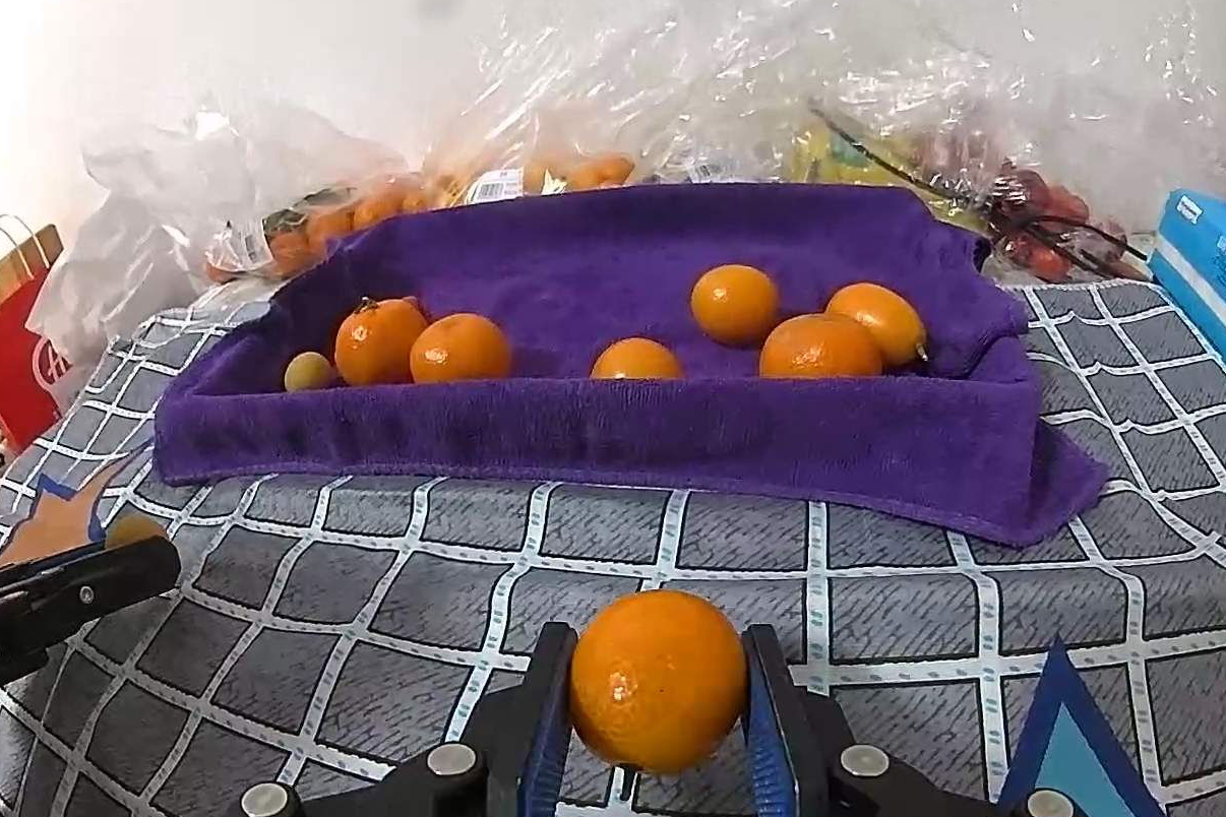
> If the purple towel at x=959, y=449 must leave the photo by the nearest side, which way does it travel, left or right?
Right.
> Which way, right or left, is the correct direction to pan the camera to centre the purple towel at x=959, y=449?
Right.
